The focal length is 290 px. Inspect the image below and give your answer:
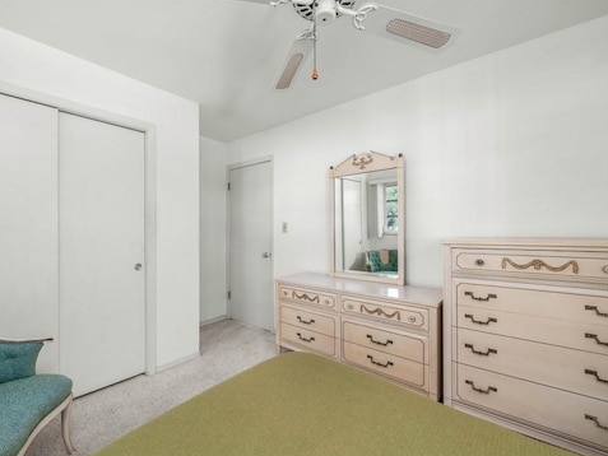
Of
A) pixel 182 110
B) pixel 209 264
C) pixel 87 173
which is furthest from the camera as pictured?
pixel 209 264

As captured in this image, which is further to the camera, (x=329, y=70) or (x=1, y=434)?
(x=329, y=70)

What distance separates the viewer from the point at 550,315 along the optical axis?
5.49ft

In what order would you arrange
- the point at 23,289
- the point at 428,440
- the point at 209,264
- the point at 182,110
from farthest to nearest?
the point at 209,264
the point at 182,110
the point at 23,289
the point at 428,440

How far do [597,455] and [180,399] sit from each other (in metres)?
2.46

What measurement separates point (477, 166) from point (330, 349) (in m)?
1.85

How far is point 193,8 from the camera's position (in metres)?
1.60

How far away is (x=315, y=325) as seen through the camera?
8.55 ft

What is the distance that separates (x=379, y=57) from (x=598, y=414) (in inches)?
95.9

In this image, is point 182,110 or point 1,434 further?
point 182,110

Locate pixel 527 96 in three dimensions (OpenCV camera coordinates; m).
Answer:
(1.49, -0.89, 2.10)

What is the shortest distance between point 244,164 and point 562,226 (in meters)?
3.18

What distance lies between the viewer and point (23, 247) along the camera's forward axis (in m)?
1.82

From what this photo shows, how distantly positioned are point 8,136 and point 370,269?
2.88 metres

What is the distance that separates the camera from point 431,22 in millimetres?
1176

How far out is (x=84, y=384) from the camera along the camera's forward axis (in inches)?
84.1

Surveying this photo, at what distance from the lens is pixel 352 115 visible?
290 centimetres

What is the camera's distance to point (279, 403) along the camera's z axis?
1.12 m

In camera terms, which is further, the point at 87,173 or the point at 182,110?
the point at 182,110

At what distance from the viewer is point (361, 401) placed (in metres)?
1.14

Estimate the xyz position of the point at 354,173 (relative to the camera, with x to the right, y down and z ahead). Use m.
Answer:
(0.47, -0.52, 2.85)

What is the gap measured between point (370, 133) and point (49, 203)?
2.64m

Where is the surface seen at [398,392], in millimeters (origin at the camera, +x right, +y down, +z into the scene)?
(369, 660, 1206)
